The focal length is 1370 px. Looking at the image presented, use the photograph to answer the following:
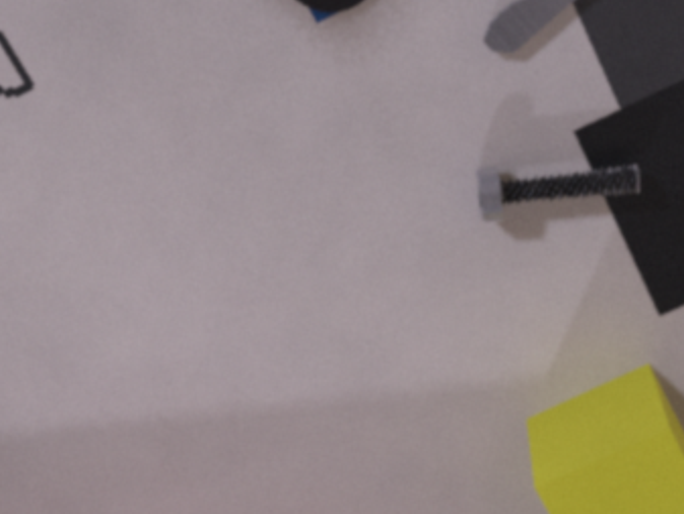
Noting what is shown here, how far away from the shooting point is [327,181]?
0.29 meters

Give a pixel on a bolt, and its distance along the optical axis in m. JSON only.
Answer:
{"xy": [549, 187], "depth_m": 0.278}

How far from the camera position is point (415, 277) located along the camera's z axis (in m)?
0.29

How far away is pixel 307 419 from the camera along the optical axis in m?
0.31

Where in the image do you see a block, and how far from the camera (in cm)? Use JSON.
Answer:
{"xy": [622, 482], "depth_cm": 27.5}

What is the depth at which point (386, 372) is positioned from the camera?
0.30 m
